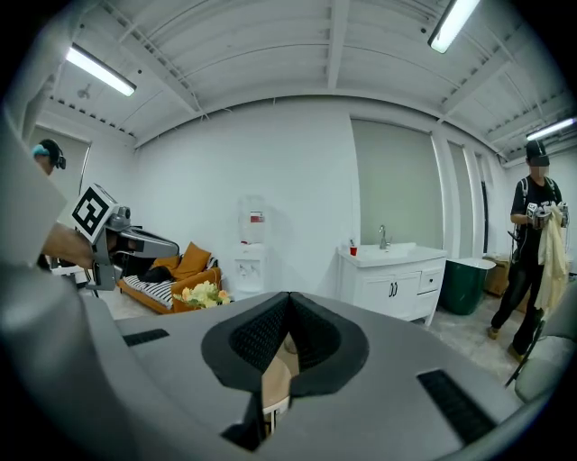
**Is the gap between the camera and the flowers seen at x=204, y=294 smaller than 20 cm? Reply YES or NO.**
NO

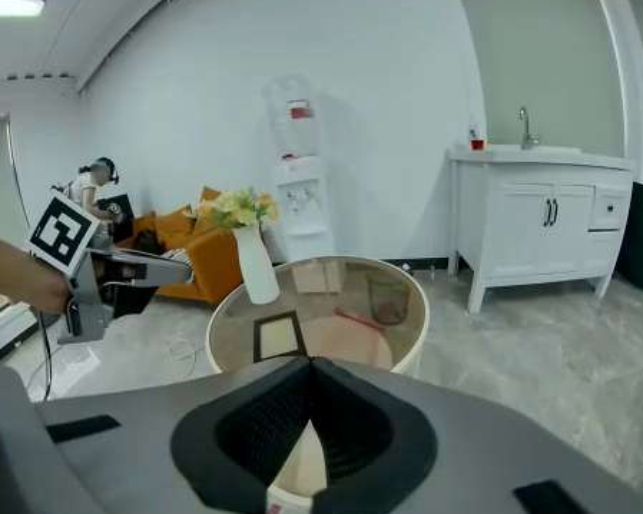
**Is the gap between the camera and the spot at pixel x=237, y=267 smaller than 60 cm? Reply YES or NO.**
NO

